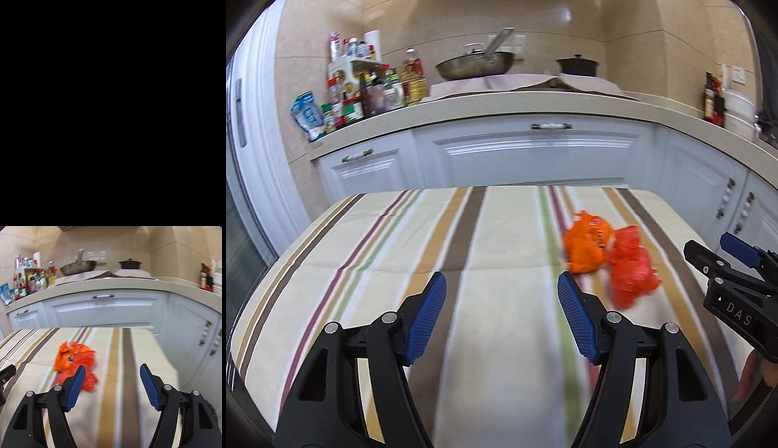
In this image, which is closer: the dark pot near (578,65) or the kitchen counter near (502,103)?

the kitchen counter

which one closer to camera, the orange bag near (585,246) or the red bag near (631,272)?

the red bag

What's the straight distance from the point at (633,250) over to the striped cloth near (381,262)? Use cm. No need to be exact.

roughly 30 cm

What's the distance between the point at (503,113) and the wok near (476,65)? Use cm. No need to be exact.

roughly 27 cm

